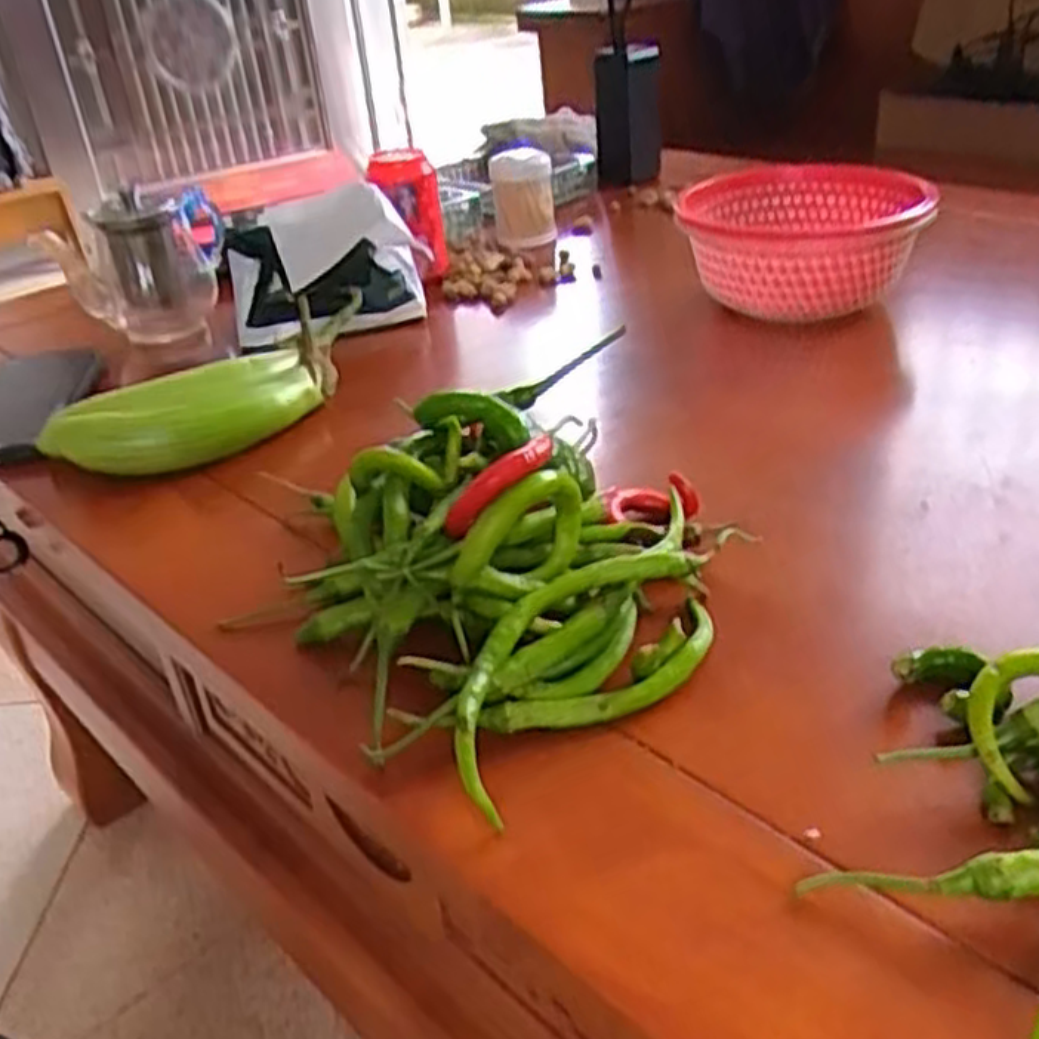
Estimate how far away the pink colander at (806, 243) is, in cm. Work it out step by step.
Opposite edges: (673, 212), (938, 212)
True size: about 20.0 cm
Apparent size = 938 - 673 = 265 px
Focal length: about 1040 px
Depth = focal length * true size / apparent size = 1040 * 20.0 / 265 = 78.5 cm
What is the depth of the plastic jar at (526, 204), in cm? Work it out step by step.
Opposite edges: (517, 148), (530, 249)
True size: about 9.6 cm
Apparent size = sqrt((530 - 517)^2 + (249 - 148)^2) = 102 px
Depth = focal length * true size / apparent size = 1040 * 9.6 / 102 = 97.9 cm
